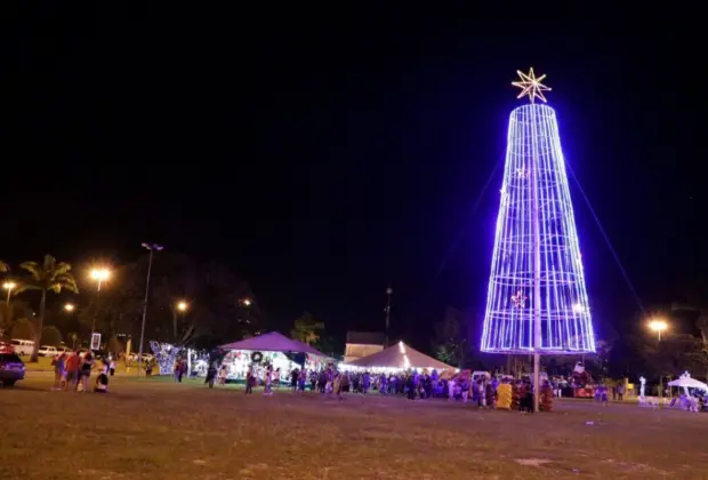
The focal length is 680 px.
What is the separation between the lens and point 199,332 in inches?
2763

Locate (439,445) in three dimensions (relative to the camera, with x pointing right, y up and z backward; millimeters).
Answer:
(1931, -4653, -15398)

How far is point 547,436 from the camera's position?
62.6 ft

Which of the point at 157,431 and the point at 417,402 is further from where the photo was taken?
the point at 417,402

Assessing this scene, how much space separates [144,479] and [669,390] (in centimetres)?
5056

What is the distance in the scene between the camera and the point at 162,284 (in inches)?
2702

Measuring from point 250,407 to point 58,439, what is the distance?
12043mm

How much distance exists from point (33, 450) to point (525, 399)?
23.5 m

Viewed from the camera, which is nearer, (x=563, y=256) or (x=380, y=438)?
(x=380, y=438)

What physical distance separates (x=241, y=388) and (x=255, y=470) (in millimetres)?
32137

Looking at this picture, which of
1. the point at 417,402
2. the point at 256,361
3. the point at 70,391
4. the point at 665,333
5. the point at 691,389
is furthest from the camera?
the point at 665,333

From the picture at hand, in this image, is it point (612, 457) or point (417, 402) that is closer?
point (612, 457)

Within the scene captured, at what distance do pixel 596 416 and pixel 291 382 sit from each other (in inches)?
826

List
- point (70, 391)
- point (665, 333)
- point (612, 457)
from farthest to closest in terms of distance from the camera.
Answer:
point (665, 333) > point (70, 391) > point (612, 457)

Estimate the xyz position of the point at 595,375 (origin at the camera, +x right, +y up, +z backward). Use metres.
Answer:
(26.32, -14.75, -73.94)

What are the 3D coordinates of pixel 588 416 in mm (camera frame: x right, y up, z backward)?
(9978, -7502, -28844)

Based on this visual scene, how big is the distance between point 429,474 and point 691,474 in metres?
5.34

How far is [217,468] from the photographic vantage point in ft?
35.8

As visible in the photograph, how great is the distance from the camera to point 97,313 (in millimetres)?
71562

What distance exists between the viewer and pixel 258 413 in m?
22.1

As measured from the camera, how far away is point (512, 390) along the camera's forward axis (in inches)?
1255

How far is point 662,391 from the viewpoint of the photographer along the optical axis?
5919 centimetres

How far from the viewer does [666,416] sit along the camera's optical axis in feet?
104
